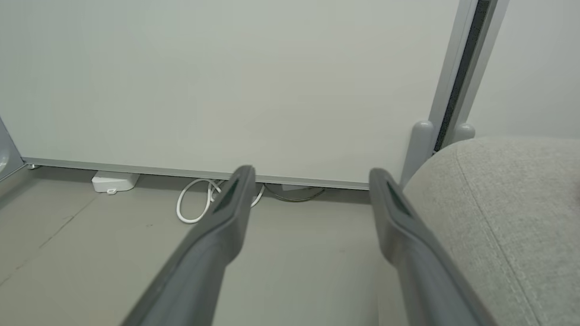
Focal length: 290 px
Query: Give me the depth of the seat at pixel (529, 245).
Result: 16.6 centimetres
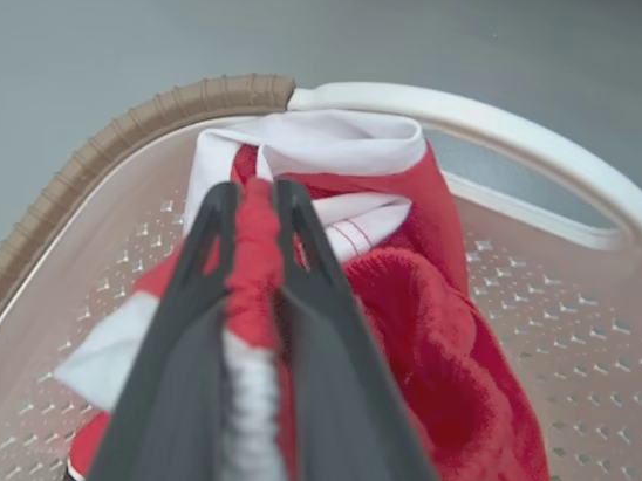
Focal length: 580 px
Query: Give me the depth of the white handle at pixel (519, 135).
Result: 14.7 centimetres
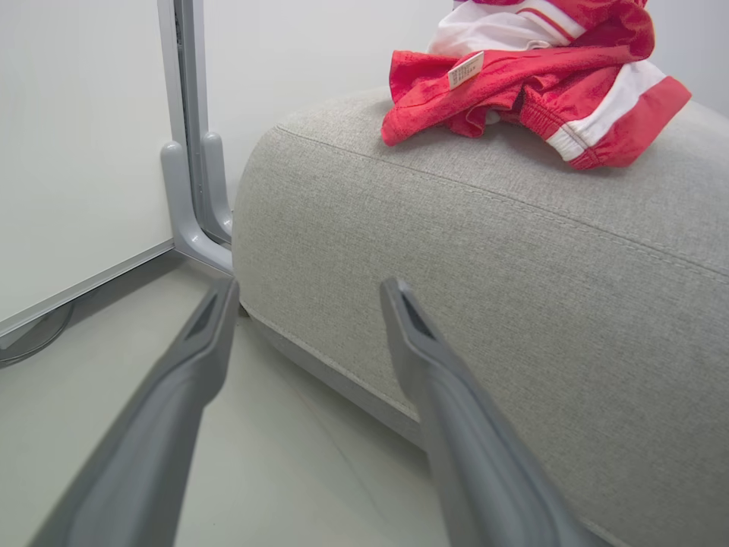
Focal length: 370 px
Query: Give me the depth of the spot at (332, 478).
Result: 42.5 centimetres
